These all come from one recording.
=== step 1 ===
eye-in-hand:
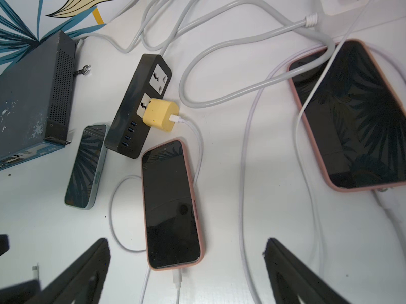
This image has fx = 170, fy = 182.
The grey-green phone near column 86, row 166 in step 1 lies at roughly 298 mm from the camera.
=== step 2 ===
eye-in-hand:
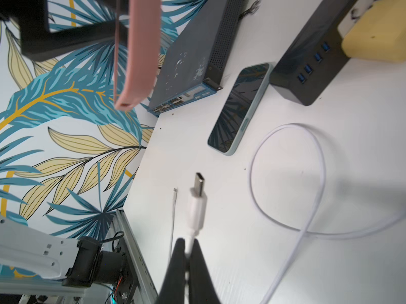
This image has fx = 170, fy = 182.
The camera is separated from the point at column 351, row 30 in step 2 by 170 mm.
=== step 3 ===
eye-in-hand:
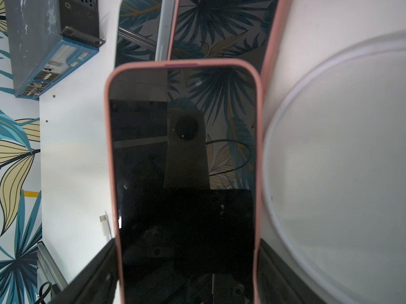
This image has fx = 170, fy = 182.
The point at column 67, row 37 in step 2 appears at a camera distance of 102 mm.
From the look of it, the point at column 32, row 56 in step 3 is 267 mm from the camera.
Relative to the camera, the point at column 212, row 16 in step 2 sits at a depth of 429 mm.
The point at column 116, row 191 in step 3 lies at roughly 78 mm from the camera.
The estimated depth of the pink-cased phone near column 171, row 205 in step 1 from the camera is 219 mm.
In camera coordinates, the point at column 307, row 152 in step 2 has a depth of 190 mm.
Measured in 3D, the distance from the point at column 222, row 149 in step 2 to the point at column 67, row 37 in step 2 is 227 mm.
